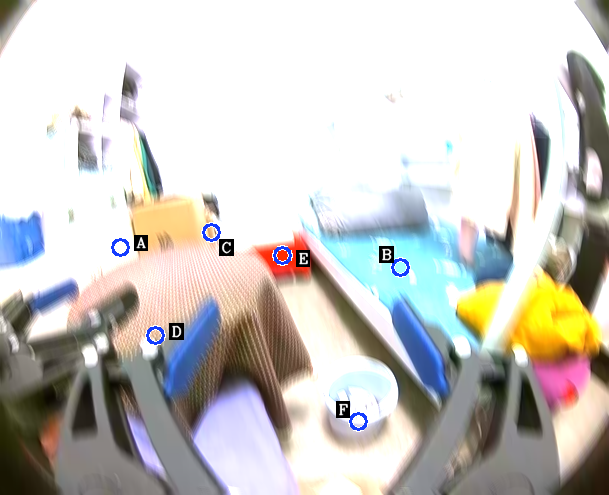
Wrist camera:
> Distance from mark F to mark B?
Around 78.1 cm, point to point.
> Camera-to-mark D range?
I'd say 29.9 cm.
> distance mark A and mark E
approx 119.7 cm
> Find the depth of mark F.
Somewhere near 53.2 cm.
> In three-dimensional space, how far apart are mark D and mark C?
~149.8 cm
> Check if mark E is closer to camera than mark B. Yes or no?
no
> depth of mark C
It's about 170.5 cm away.
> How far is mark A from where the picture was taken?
Close to 100.9 cm.
